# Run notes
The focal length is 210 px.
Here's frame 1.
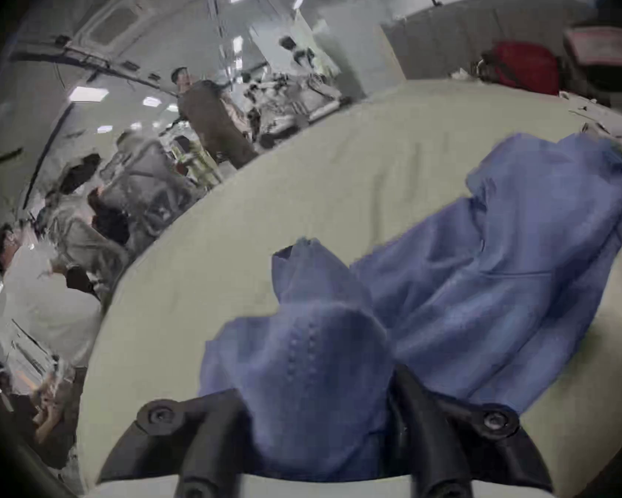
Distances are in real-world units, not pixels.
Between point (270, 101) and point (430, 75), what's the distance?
Straight line: 311.9 cm.

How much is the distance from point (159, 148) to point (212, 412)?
Close to 135.7 cm.

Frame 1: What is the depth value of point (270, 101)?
It's roughly 294.6 cm from the lens.

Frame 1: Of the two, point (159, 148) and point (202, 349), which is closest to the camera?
Point (202, 349) is nearer.

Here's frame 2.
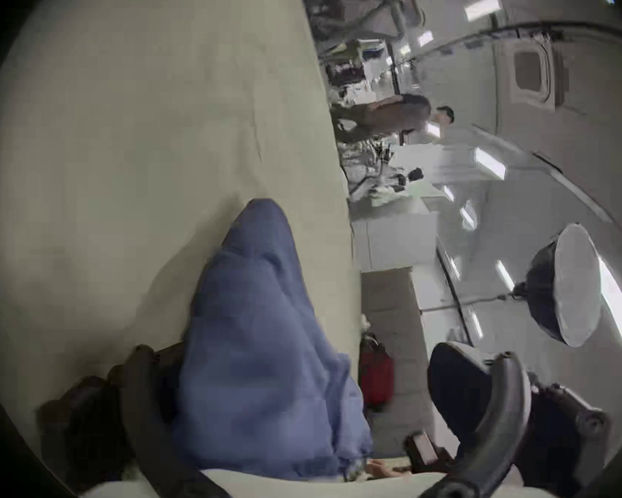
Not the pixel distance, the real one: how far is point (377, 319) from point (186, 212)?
It's about 116.7 cm.

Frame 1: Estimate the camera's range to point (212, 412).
About 5.3 cm.

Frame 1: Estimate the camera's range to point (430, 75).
Estimated at 63.2 cm.

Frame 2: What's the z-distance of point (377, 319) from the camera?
Around 109.1 cm.

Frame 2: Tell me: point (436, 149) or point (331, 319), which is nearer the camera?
Looks like point (331, 319).

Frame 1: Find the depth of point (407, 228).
The camera is 17.2 cm from point (407, 228).

